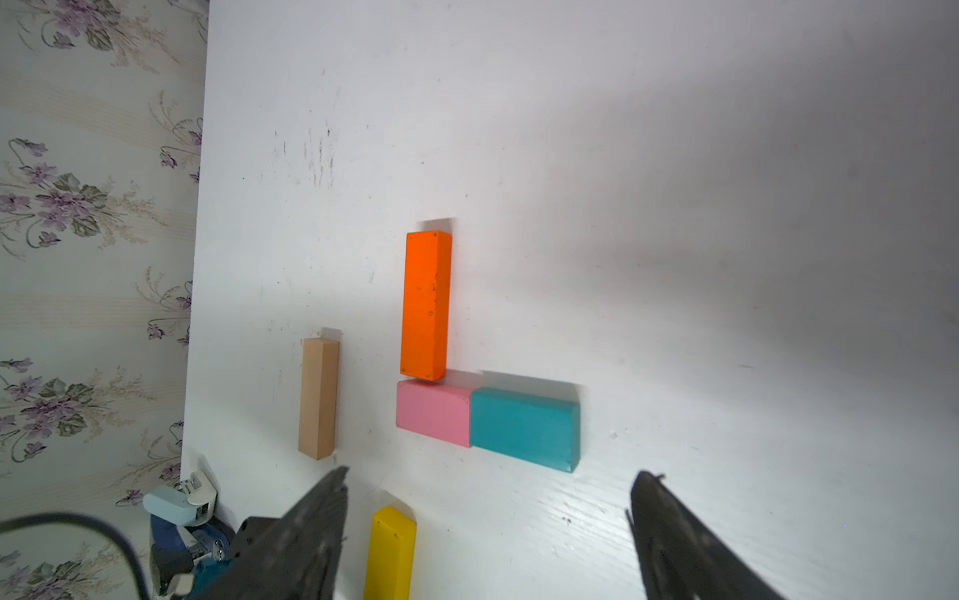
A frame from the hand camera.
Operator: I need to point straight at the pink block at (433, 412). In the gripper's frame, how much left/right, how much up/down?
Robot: In the gripper's own frame, pointing the fingers straight at the pink block at (433, 412) calls for a shift of 1.3 in to the left and 2.3 in down.
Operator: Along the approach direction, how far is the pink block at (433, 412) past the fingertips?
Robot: The forward offset of the pink block at (433, 412) from the gripper's fingertips along the gripper's axis is 3.5 in.
